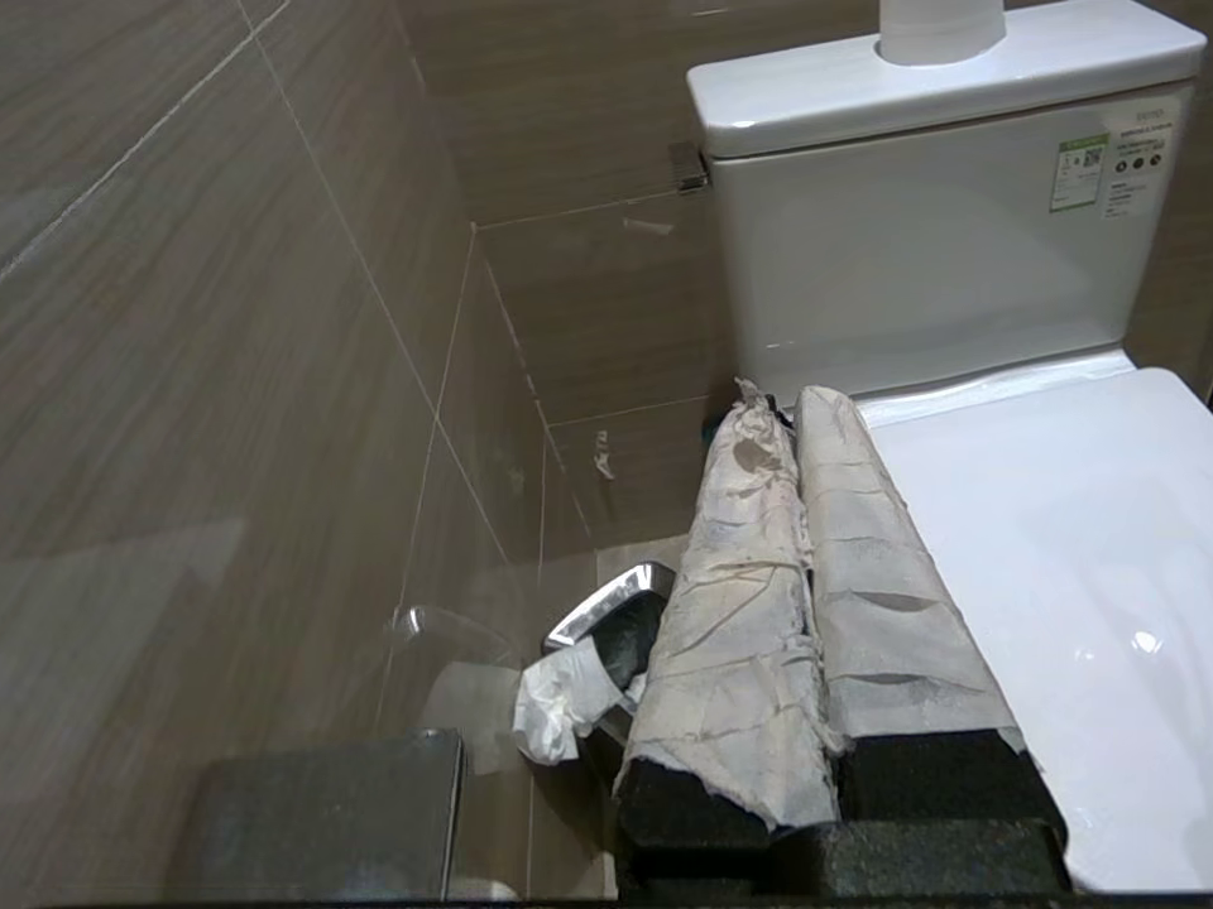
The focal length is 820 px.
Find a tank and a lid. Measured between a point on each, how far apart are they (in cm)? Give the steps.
Tank: pixel (941, 191), depth ~ 70.7 cm
Lid: pixel (1171, 633), depth ~ 59.6 cm
Offset in the image plane ~ 38.5 cm
Depth offset = 70.7 - 59.6 = 11.1 cm
Straight-line distance = sqrt(offset in the image plane**2 + depth offset**2) = sqrt(38.5**2 + 11.1**2) = 40.1 cm
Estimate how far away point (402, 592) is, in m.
0.561
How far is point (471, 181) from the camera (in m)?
0.902
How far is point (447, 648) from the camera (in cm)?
62.4
